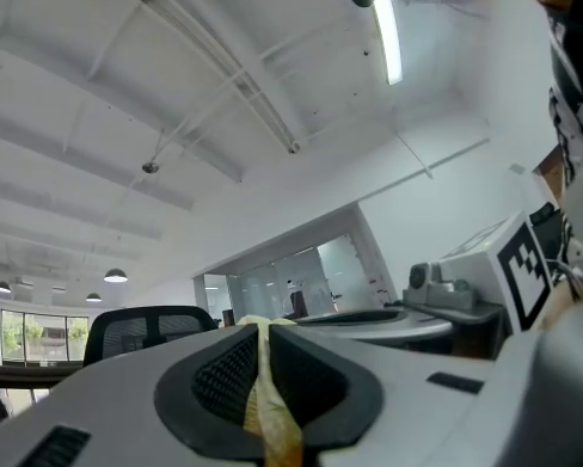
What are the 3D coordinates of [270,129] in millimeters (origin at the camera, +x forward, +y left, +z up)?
(2308, 253, 1458)

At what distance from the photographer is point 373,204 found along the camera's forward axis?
2329 millimetres

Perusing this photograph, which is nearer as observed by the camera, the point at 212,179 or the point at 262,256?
the point at 212,179

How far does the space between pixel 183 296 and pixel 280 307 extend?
248.9cm

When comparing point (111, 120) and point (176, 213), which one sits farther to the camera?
point (176, 213)

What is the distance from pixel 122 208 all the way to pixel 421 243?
5.215 m

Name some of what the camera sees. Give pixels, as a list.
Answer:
- strip light [390, 32]

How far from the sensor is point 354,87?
7.035ft

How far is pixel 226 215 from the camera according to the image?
326.1 centimetres

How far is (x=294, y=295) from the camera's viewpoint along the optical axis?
250.5 centimetres

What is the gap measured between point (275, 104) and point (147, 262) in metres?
5.147

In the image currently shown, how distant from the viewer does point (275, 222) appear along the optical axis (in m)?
2.813

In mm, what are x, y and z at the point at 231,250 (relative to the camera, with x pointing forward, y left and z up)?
(3073, 1070, -302)

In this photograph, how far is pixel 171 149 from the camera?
7.407ft

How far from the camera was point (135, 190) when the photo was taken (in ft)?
8.080

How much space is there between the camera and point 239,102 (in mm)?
2013

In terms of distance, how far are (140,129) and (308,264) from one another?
4.406 meters

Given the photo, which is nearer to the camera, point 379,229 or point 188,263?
point 379,229
